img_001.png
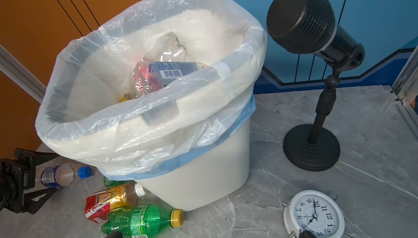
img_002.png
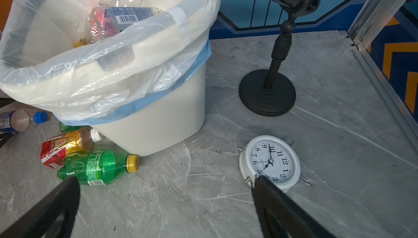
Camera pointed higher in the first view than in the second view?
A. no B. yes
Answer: B. yes
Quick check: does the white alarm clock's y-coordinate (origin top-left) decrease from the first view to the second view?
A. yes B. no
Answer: A. yes
